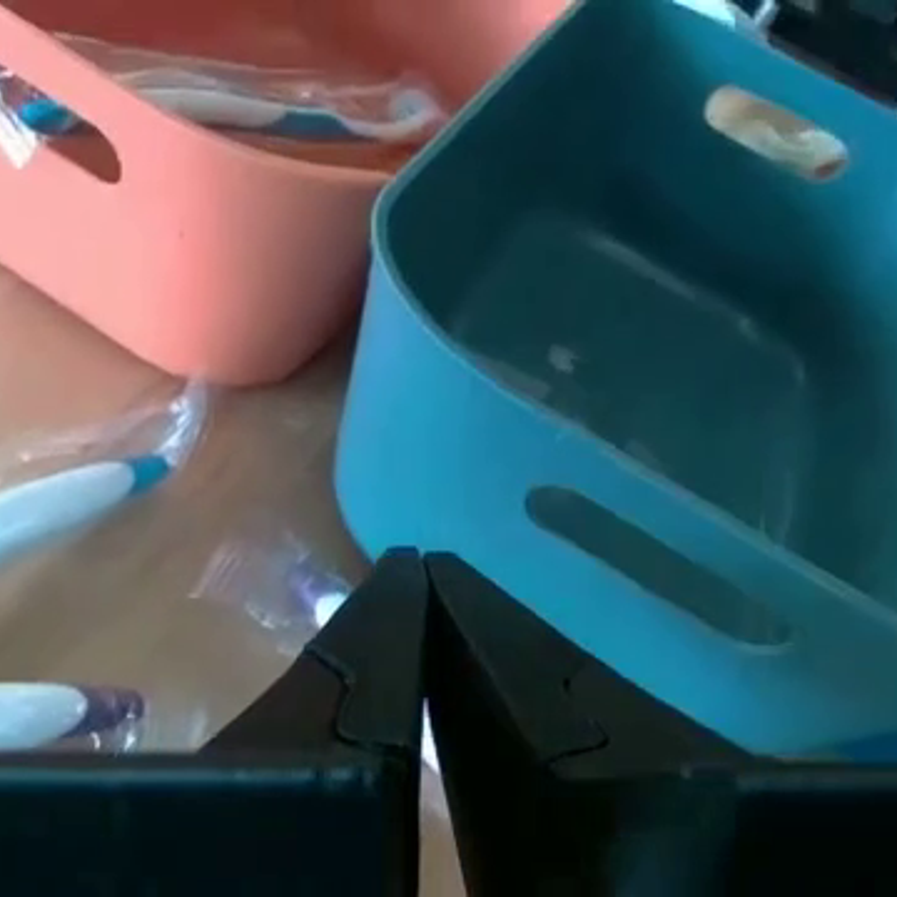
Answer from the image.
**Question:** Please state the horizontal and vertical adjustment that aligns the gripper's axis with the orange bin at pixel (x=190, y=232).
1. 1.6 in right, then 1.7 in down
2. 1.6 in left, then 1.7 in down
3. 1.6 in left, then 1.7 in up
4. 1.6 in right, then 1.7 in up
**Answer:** 3

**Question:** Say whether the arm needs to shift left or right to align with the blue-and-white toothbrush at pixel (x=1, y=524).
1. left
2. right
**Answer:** 1

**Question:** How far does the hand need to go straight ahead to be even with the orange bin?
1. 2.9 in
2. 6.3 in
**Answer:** 1

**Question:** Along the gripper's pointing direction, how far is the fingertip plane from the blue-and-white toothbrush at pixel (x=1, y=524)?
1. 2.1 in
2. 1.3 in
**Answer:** 1

